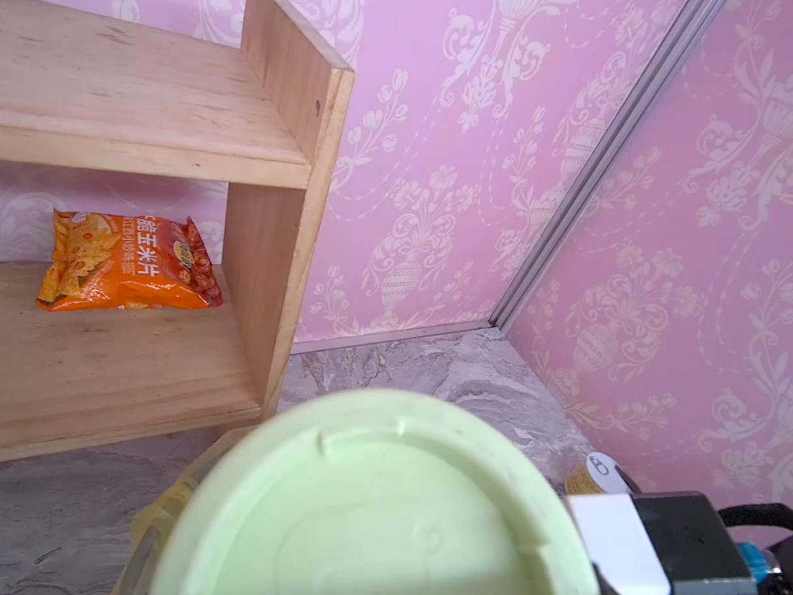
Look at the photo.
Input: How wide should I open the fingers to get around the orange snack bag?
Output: The orange snack bag: about 88 mm.
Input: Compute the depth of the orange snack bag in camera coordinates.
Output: Its depth is about 397 mm.
